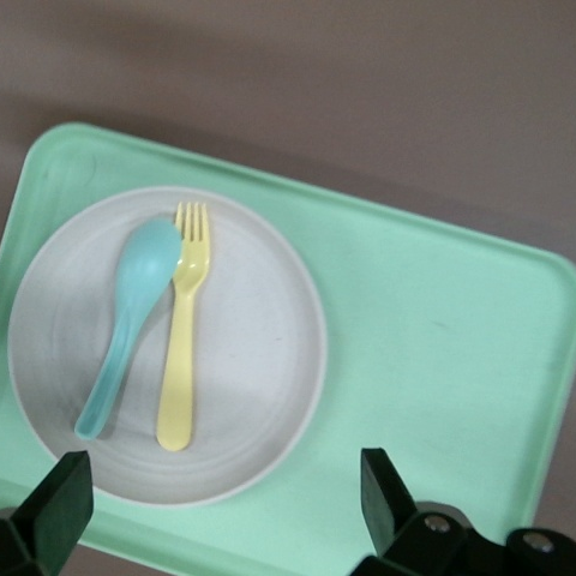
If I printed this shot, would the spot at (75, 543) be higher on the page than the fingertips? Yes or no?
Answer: No
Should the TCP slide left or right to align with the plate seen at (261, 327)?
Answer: Right
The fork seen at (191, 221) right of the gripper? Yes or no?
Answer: No
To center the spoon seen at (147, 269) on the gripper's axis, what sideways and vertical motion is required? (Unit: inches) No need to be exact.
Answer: Left: 2in / up: 2in
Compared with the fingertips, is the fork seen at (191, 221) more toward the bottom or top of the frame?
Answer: Top
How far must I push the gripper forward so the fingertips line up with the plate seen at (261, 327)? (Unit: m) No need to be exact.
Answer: 0.14m
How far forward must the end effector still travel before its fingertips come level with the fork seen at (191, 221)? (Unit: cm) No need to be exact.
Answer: 14cm
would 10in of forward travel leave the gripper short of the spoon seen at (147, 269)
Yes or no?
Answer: No
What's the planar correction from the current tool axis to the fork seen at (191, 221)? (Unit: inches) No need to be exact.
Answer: Left: 1in / up: 3in
